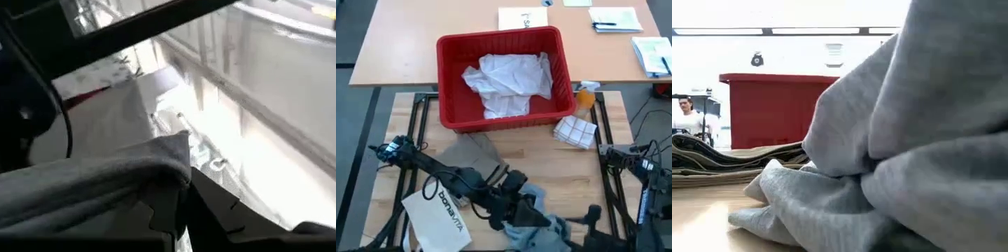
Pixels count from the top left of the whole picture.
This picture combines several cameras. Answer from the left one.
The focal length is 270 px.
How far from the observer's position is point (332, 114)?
2.223 meters

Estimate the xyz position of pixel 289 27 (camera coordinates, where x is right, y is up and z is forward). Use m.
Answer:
(1.008, 0.817, 2.244)

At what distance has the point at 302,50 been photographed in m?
2.272

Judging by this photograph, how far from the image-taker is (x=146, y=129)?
2458 mm

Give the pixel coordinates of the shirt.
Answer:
(167,148)

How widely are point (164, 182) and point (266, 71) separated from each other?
2.894 metres

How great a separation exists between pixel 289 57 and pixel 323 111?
0.555 m

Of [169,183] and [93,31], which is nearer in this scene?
[169,183]

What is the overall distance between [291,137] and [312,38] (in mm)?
862

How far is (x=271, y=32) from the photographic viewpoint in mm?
2501

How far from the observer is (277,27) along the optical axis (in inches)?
94.12

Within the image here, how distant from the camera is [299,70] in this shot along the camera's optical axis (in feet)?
7.779

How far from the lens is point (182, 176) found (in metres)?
0.093

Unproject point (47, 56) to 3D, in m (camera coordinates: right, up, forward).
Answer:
(-0.177, 0.101, 0.380)

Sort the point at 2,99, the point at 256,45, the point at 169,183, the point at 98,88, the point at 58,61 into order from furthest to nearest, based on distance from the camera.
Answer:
1. the point at 256,45
2. the point at 98,88
3. the point at 58,61
4. the point at 2,99
5. the point at 169,183

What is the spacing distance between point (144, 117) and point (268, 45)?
1.385 meters

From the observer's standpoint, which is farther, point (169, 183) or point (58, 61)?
point (58, 61)

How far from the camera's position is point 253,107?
277.9 centimetres
